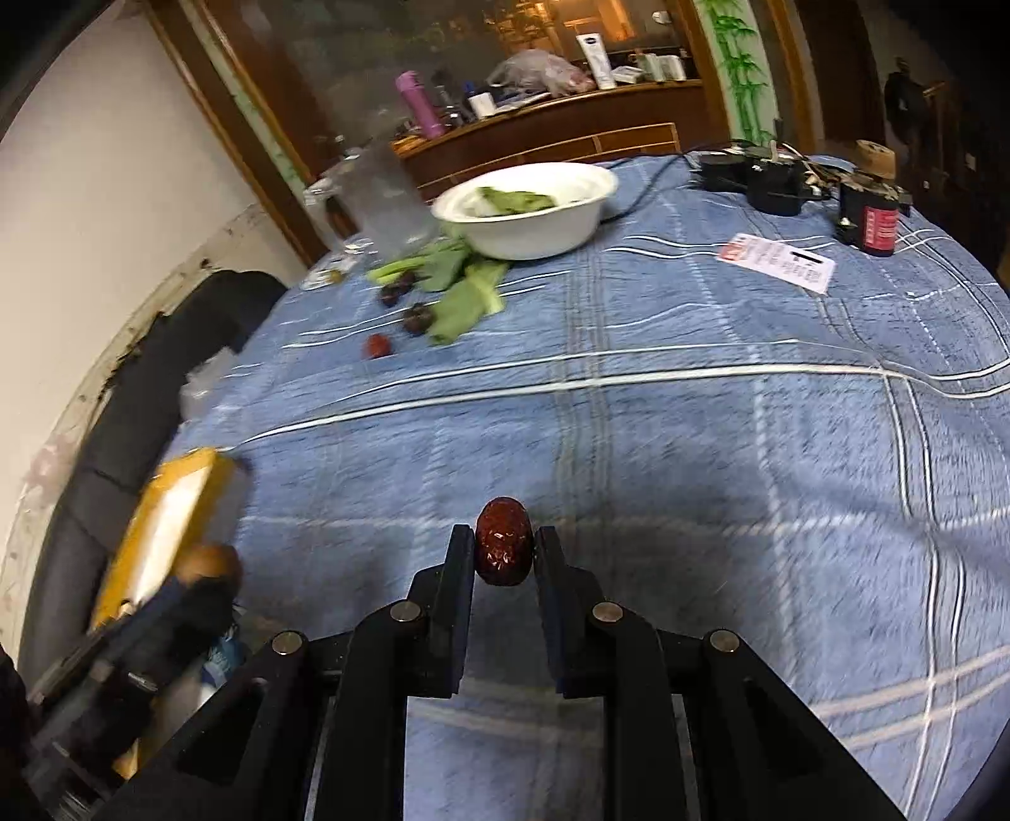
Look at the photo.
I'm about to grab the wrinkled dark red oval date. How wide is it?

Approximately 1.8 centimeters

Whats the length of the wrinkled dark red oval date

Approximately 2.9 centimeters

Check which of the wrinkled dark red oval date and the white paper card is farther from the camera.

The white paper card

